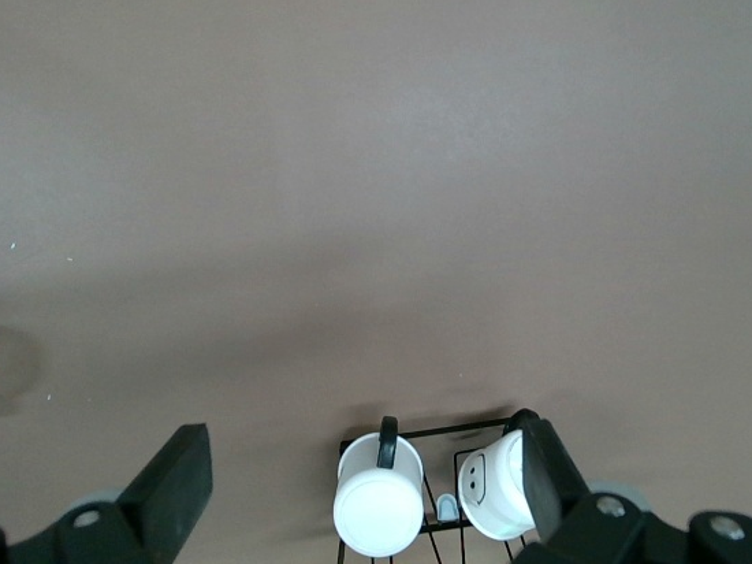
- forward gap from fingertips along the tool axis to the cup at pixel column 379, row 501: 31.9 cm
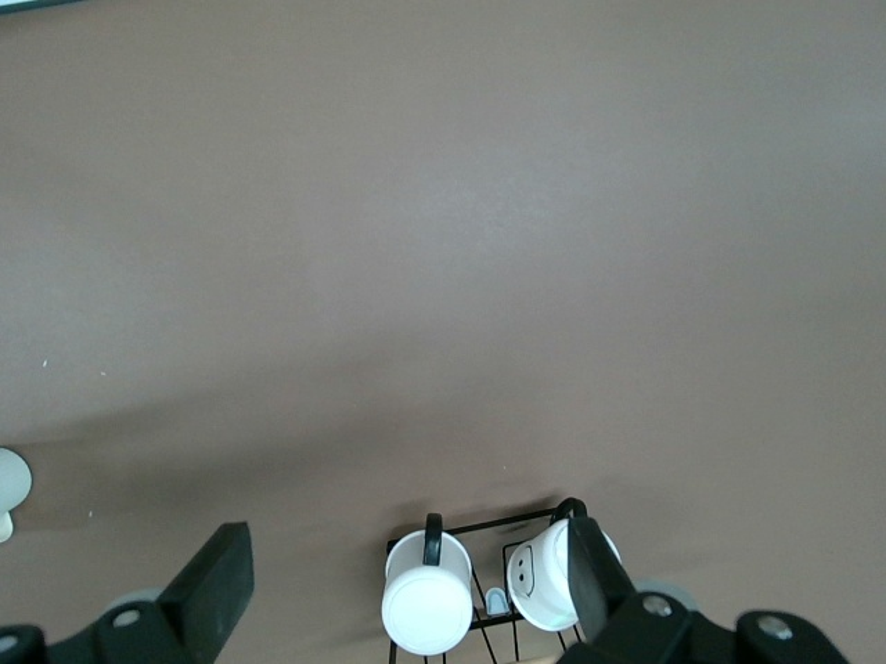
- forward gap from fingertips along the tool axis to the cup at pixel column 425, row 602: 32.0 cm
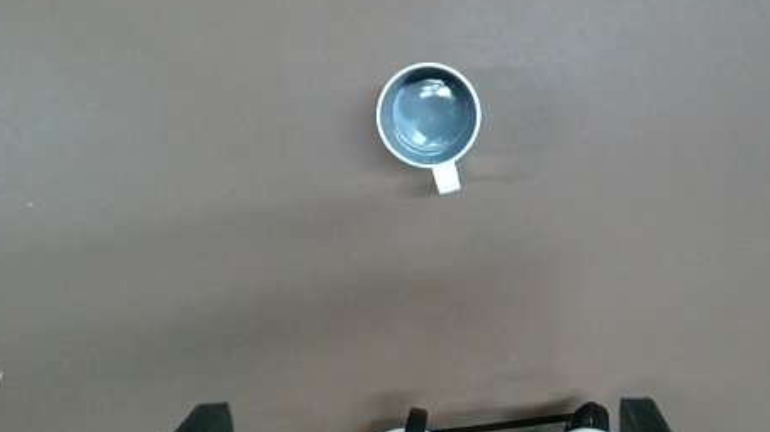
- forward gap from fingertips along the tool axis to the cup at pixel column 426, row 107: 41.7 cm
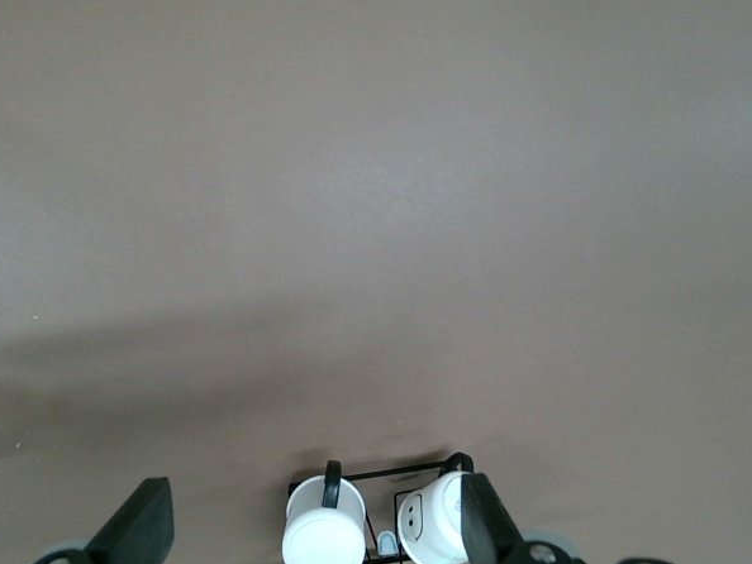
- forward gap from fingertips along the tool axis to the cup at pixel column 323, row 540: 32.2 cm
